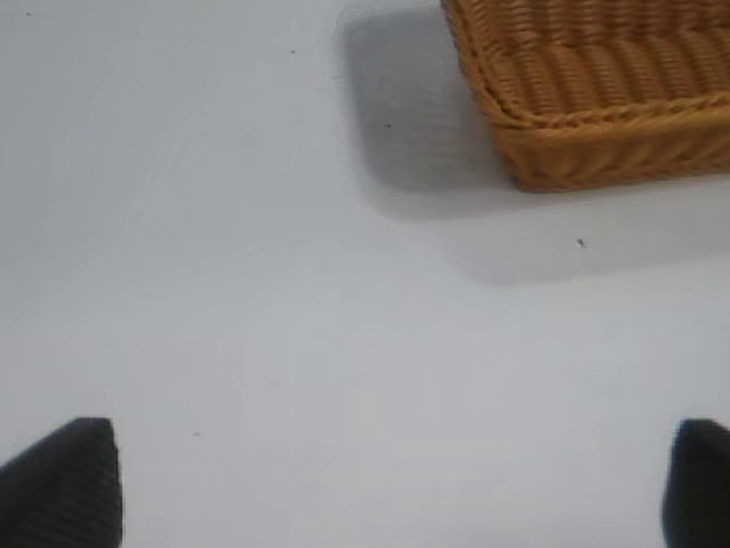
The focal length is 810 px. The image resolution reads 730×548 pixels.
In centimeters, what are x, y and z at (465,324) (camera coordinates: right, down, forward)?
(5.1, 2.5, 40.6)

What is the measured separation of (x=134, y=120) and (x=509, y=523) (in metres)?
0.33

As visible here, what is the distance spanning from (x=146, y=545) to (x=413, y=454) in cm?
12.0

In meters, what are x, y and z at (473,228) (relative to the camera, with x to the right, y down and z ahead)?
(0.060, -0.025, 0.444)

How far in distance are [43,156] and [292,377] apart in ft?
0.73

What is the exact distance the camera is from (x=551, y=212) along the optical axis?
1.469ft

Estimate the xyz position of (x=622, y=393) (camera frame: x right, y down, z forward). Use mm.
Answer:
(121, 56, 377)

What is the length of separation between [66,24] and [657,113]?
0.40 metres

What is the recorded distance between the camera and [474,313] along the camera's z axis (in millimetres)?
410

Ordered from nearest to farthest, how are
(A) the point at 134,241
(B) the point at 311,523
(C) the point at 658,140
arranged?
1. (B) the point at 311,523
2. (C) the point at 658,140
3. (A) the point at 134,241

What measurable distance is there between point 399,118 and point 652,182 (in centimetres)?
15.6

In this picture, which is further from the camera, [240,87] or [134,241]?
[240,87]

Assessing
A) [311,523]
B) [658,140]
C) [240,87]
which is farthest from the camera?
[240,87]

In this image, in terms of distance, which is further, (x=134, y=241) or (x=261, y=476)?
(x=134, y=241)

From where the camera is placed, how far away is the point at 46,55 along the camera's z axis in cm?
55.3

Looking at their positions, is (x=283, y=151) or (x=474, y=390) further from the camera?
(x=283, y=151)

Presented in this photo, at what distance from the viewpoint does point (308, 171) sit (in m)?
0.48

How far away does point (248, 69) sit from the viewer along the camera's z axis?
0.54 metres

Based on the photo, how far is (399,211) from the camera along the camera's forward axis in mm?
456

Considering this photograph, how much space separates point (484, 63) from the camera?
0.41 meters

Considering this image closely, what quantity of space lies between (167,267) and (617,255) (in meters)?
0.24

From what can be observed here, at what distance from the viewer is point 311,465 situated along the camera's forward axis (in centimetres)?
36.5

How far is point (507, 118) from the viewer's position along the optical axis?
0.39 metres
